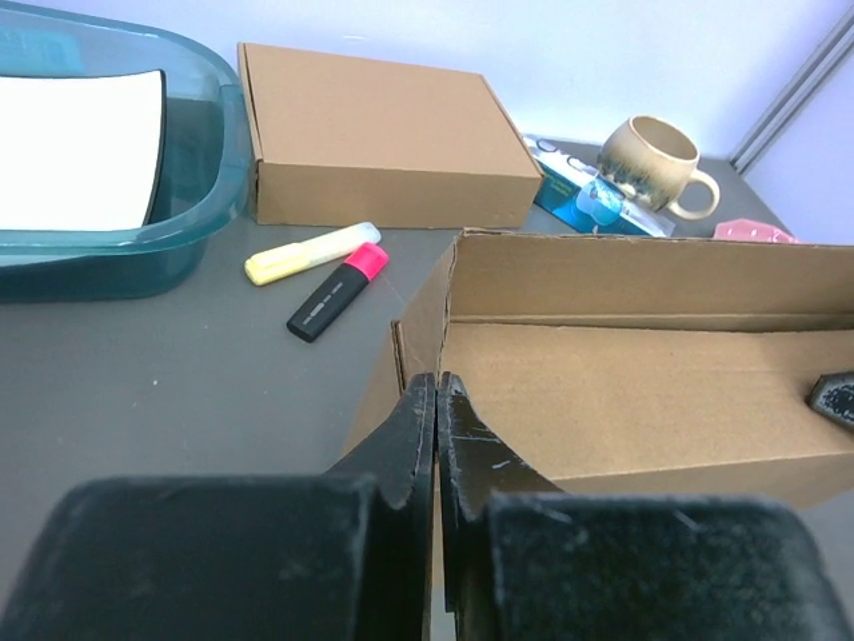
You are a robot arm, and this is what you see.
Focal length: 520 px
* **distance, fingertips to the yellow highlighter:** 28 cm
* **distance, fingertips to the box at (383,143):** 35 cm
